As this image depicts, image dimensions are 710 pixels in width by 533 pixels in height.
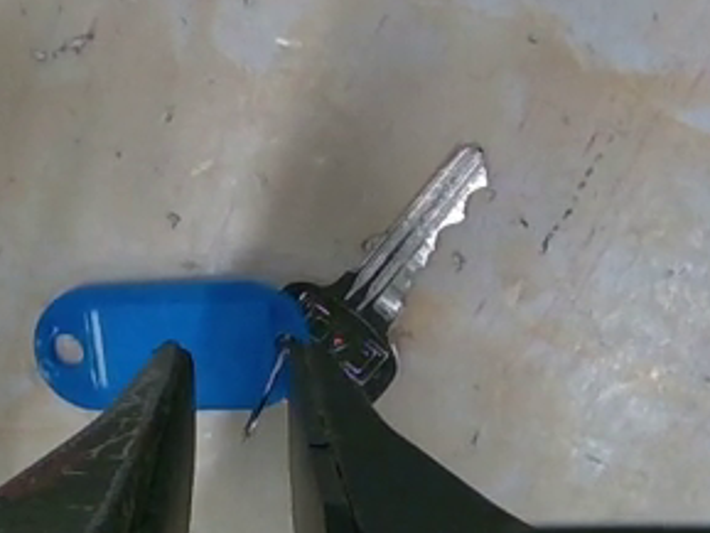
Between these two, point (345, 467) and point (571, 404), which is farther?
point (571, 404)

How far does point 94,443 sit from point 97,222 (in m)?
0.071

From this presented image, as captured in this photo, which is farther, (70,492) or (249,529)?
(249,529)

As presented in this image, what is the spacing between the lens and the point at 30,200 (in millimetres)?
162

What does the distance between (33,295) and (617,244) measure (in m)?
0.099

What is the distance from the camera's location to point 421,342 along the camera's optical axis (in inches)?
6.41

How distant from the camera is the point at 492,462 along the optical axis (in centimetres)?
16.6

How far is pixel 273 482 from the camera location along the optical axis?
0.169m

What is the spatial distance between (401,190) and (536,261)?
2.5 centimetres

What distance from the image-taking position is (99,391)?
0.166m

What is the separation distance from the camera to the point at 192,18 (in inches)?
6.10

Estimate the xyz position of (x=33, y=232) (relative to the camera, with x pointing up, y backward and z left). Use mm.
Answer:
(6, -164, 56)

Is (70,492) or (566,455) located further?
(566,455)

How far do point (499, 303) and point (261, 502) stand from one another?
5.4 cm

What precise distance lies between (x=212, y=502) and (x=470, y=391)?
0.050 meters

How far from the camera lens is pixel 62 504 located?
0.270 feet

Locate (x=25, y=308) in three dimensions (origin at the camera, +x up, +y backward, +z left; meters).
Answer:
(-0.007, -0.166, 0.058)

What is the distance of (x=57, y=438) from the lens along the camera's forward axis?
0.170 metres

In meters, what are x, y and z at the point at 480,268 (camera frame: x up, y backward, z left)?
(0.000, -0.160, -0.020)

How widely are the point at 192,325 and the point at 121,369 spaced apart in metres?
0.015

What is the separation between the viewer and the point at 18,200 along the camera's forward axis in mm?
163
